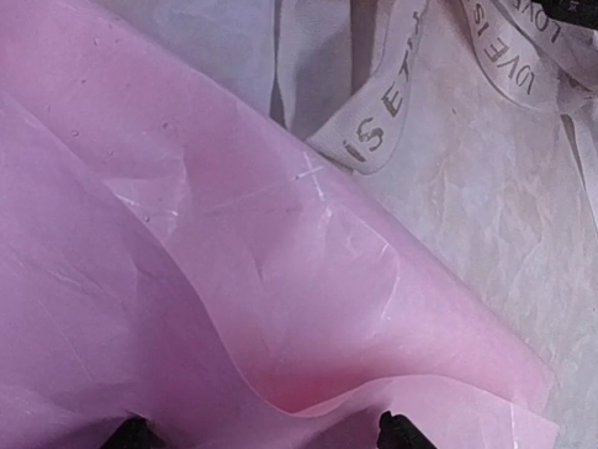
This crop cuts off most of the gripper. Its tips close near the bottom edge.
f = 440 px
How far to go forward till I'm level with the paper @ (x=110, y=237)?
2.1 cm

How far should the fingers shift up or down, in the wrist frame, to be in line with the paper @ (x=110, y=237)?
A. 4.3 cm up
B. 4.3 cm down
A. 4.3 cm up

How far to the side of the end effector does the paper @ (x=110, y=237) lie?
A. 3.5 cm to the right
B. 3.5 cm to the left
B. 3.5 cm to the left

